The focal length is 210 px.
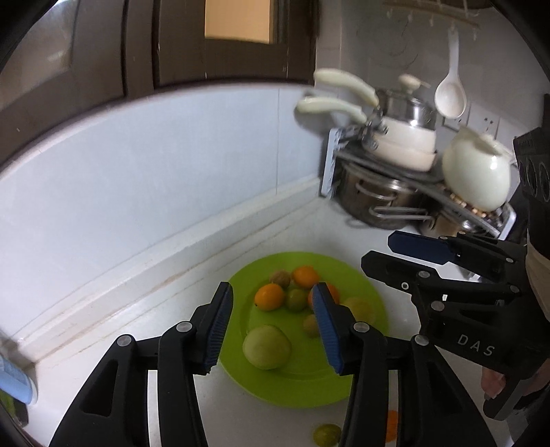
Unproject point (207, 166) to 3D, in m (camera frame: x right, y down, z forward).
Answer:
(-0.090, -0.092, 0.274)

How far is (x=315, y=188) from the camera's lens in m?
0.47

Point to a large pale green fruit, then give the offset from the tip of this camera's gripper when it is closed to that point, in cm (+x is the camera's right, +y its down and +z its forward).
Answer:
(266,347), offset (-0.5, 7.6, 5.3)

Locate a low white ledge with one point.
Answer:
(138,275)

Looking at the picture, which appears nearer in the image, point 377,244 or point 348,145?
point 377,244

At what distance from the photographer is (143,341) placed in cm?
6.8

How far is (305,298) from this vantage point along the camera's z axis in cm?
25.3

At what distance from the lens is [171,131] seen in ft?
0.69

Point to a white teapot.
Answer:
[476, 172]

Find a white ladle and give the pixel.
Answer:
(450, 93)

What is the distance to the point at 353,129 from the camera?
1.387 feet

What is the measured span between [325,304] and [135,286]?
27.7 cm

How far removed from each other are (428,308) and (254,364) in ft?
0.57

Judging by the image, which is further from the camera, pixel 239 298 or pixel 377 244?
pixel 377 244

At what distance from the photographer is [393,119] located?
304 mm

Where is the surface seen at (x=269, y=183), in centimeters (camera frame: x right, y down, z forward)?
(-0.6, -9.1, 38.2)

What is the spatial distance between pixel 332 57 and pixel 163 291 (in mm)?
569

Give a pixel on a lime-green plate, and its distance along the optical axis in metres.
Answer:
(350,282), 0.285 metres

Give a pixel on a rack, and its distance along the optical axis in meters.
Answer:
[395, 165], 0.336 meters

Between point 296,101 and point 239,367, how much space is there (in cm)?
40.4

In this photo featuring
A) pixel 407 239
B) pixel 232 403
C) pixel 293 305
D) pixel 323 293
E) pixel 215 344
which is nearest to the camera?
pixel 215 344

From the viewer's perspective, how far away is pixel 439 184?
301mm

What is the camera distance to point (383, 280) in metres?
0.12
